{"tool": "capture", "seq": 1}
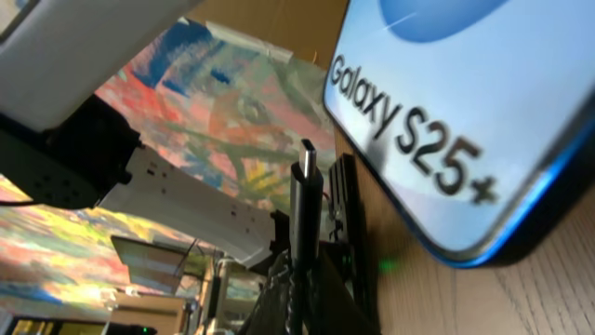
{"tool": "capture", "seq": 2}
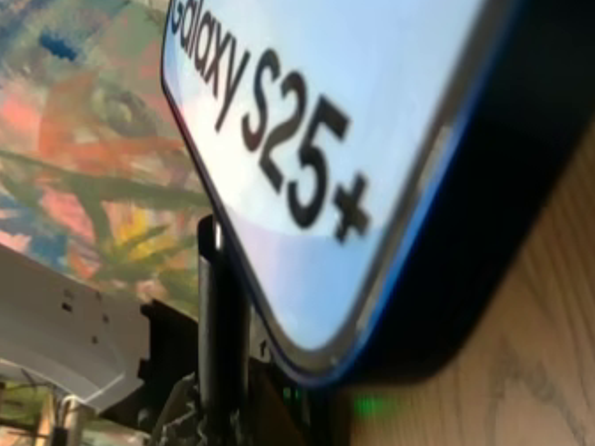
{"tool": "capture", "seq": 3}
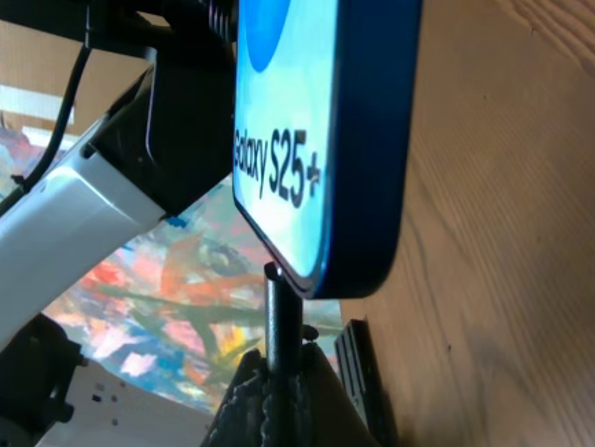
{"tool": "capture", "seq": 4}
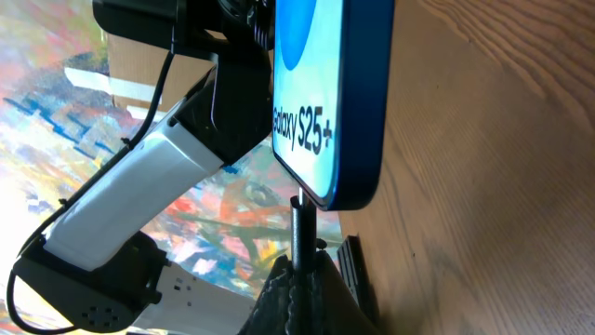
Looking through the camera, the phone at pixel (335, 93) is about 0.045 m away.
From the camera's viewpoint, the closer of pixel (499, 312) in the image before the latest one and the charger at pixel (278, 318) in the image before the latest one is the charger at pixel (278, 318) in the image before the latest one.
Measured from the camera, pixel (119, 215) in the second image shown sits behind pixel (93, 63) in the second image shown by 0.330 m.
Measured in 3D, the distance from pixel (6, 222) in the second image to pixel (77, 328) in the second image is 0.998 m.
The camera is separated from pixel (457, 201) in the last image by 0.374 m.
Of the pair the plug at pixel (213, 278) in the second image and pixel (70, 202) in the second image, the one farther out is pixel (70, 202) in the second image.
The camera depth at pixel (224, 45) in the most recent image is 0.206 m.
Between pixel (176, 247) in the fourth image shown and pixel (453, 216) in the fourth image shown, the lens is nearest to pixel (453, 216) in the fourth image shown.
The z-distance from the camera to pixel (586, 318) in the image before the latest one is 0.314 m.
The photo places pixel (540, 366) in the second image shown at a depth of 0.303 m.
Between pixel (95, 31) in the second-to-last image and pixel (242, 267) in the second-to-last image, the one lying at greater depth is pixel (242, 267) in the second-to-last image.
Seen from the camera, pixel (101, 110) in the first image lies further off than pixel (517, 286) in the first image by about 0.038 m.
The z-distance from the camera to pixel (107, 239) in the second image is 1.272 m.
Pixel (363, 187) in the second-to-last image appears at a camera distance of 0.040 m.
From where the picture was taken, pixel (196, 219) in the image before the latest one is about 0.969 m away.
